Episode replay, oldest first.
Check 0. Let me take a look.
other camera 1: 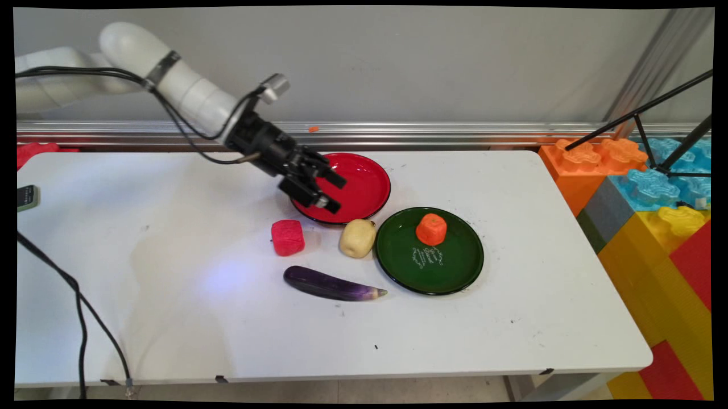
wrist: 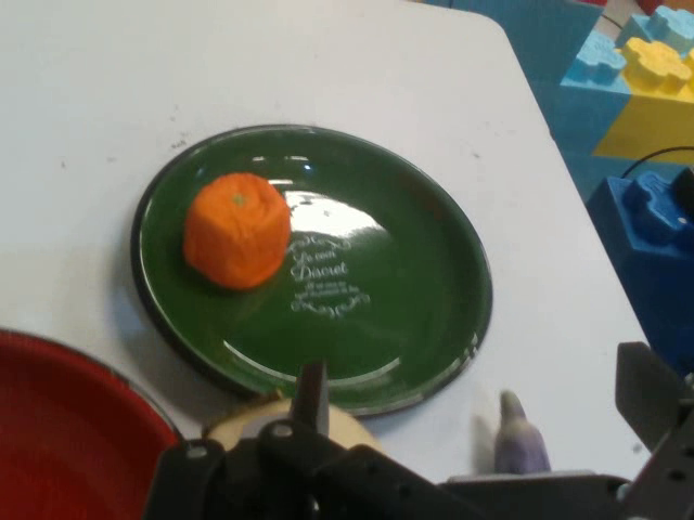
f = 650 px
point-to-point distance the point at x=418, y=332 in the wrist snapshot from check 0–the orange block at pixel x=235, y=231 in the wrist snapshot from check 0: 135 millimetres.
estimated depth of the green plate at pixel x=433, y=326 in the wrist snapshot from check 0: 428 millimetres.
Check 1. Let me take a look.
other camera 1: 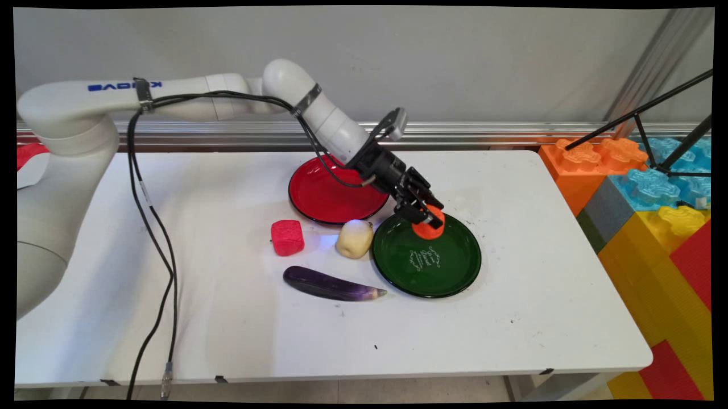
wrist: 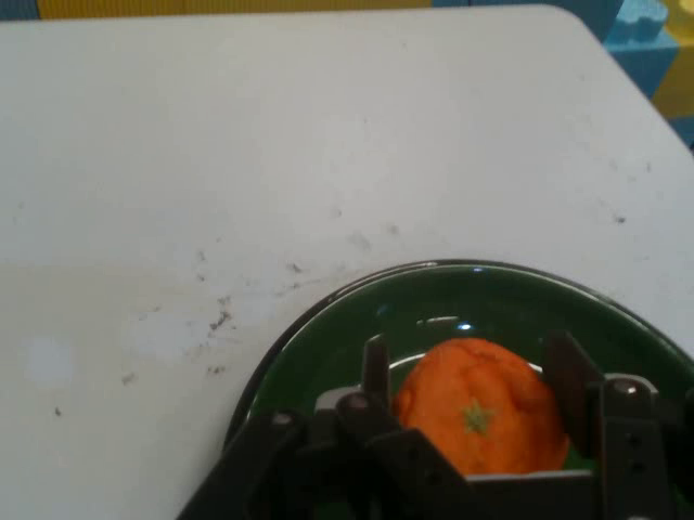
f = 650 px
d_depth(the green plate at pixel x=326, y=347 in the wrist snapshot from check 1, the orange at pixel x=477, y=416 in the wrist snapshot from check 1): 134 millimetres.
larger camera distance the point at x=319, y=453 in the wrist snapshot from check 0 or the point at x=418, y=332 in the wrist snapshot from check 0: The point at x=418, y=332 in the wrist snapshot from check 0.
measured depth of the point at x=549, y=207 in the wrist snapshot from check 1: 395 millimetres.
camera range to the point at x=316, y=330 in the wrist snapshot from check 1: 294 millimetres.
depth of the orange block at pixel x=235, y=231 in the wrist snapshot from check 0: 378 millimetres.
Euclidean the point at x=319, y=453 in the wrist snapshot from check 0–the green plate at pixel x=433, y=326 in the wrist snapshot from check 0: 314 millimetres.
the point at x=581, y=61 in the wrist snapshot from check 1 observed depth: 500 millimetres.
